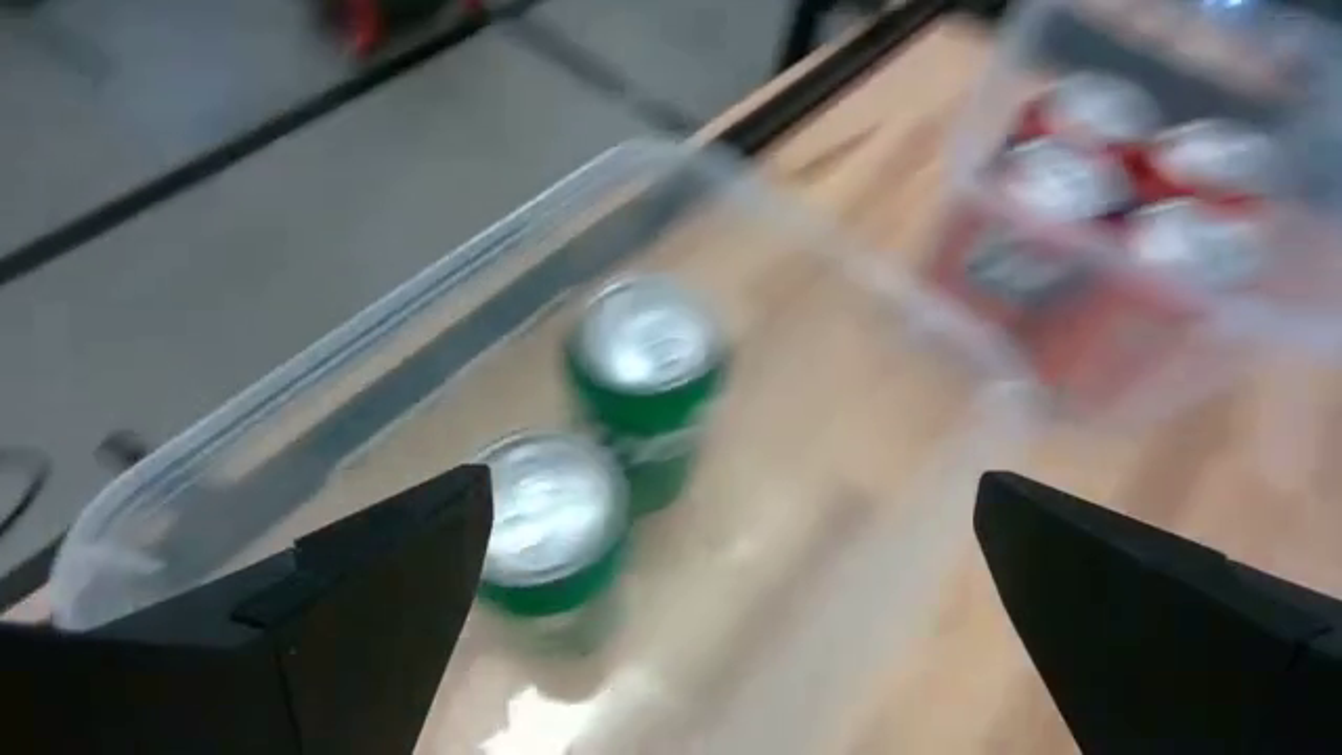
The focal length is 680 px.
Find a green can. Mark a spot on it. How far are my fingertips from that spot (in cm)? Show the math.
Where the fingertips would meet: pixel (740, 502), depth ~ 11.0 cm
Green can: pixel (644, 349), depth ~ 25.2 cm
Forward = object depth - fingertip depth = 25.2 - 11.0 = 14.2 cm
Right of the fingertips ~ -2.2 cm
Down from the fingertips ~ -3.2 cm
Total distance = sqrt(forward**2 + right**2 + down**2) = sqrt(14.2**2 + (-2.2)**2 + (-3.2)**2) = 14.7 cm
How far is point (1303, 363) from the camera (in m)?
0.45
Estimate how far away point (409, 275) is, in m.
1.46
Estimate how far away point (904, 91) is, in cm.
55.3
